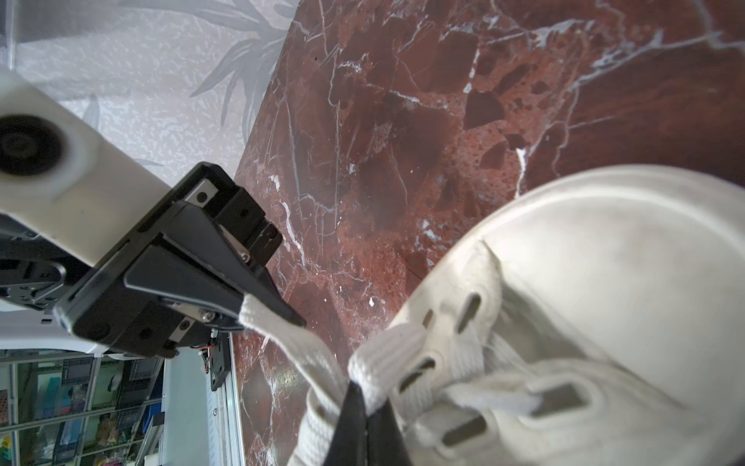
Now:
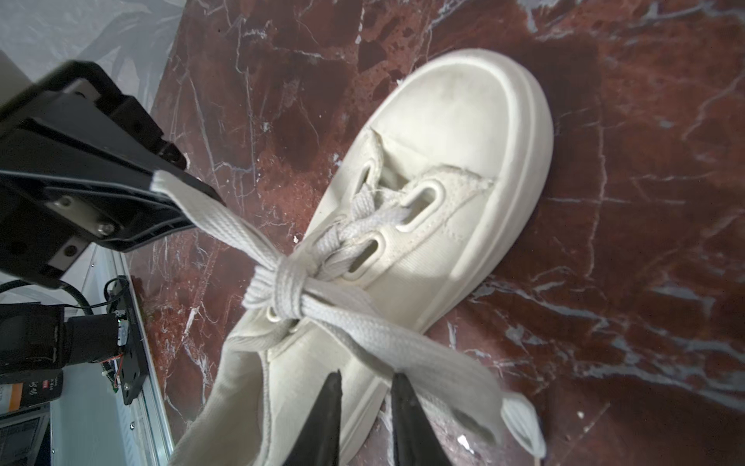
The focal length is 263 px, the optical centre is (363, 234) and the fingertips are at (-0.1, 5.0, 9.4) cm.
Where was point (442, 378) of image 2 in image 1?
out of view
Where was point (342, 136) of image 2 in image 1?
[435, 201]
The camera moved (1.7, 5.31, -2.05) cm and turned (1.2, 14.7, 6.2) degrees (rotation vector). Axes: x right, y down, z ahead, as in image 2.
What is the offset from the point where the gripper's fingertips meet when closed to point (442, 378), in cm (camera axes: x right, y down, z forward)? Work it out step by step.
Same point in image 1: out of view, so can't triangulate
Depth ~ 8.6 cm
Right of the camera ~ 2.6 cm
Down from the camera ~ 4.4 cm
From the fingertips = (right, down, depth) - fingertips = (2.6, 4.4, 8.6) - (-0.1, 5.0, 9.4) = (2.7, -0.6, -0.8) cm
Between the fingers? maybe
